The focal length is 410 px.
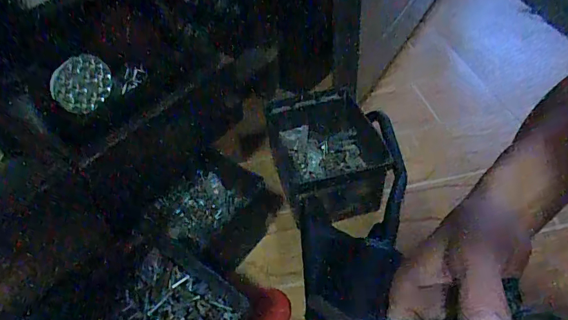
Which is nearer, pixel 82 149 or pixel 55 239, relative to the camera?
pixel 55 239

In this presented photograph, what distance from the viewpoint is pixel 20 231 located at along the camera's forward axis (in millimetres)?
525

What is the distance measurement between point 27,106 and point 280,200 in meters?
0.42

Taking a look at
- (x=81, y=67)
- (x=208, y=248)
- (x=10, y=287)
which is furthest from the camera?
(x=208, y=248)

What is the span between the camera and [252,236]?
2.400 feet

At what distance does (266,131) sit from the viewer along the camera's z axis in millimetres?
715

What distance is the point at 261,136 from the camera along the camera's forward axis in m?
0.72

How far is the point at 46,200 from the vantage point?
54.8 cm

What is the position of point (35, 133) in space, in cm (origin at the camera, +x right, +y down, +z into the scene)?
(-33.8, -3.6, 55.5)

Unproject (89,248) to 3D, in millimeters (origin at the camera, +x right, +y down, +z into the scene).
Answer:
(-268, 121, 563)

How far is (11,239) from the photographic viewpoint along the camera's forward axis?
52.1cm

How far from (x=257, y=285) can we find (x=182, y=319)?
15.9cm

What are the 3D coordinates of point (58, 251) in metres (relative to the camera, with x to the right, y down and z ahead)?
(-0.299, 0.122, 0.541)

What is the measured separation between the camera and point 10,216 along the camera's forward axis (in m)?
0.52

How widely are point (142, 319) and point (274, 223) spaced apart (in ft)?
0.94

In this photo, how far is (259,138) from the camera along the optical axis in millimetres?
726

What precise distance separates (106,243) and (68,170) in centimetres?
11.5

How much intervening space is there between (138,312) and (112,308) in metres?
0.04

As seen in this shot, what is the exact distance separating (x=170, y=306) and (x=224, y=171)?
0.24 metres

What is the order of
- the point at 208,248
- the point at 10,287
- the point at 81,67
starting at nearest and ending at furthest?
the point at 10,287
the point at 81,67
the point at 208,248

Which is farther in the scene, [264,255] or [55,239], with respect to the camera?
[264,255]

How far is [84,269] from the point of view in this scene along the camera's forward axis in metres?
0.55
